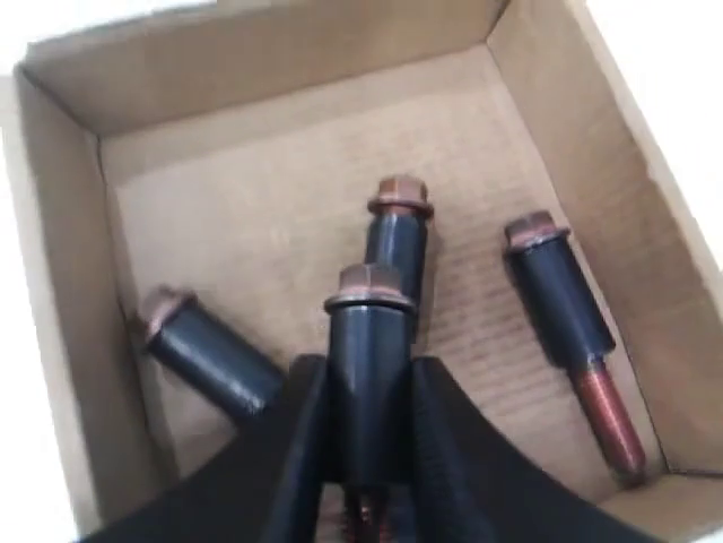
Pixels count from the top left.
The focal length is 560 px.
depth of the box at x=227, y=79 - 6.8 inches
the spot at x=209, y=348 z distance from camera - 5.8 inches
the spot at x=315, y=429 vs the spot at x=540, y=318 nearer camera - the spot at x=315, y=429
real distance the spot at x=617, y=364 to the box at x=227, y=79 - 5.8 inches
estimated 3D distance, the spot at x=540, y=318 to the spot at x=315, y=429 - 3.6 inches
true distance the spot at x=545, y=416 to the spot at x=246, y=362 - 3.5 inches
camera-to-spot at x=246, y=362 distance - 5.9 inches
